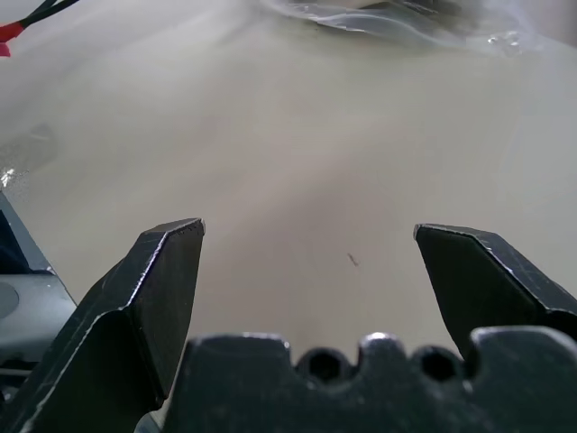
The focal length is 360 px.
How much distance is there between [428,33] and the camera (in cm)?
30.8

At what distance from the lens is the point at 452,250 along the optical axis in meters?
0.084

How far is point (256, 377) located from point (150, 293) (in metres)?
0.025

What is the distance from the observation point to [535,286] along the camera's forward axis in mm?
62

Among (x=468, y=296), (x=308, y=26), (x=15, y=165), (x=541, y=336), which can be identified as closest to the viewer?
(x=541, y=336)

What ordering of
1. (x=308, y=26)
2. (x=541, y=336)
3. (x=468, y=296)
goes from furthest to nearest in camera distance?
(x=308, y=26) > (x=468, y=296) > (x=541, y=336)

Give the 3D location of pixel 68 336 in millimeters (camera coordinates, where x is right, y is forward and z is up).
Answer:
(-33, 54, -18)

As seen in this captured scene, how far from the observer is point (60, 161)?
9.02 inches

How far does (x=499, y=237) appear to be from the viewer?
0.247 feet

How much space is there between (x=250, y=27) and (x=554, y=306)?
12.63 inches

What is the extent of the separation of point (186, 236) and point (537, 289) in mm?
73

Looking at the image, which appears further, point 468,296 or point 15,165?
point 15,165

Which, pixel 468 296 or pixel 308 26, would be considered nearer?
pixel 468 296

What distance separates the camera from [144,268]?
0.065m

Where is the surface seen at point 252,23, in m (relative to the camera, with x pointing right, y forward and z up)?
(-0.027, 0.315, 0.173)

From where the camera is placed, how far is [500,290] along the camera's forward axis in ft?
0.219

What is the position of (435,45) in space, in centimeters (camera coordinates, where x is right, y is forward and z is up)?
(13.1, 30.3, 14.7)

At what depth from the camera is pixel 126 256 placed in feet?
0.227

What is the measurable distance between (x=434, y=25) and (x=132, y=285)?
0.344 meters

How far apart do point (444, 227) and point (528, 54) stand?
0.294 metres

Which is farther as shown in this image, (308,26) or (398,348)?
(308,26)

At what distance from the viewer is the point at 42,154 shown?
9.15 inches
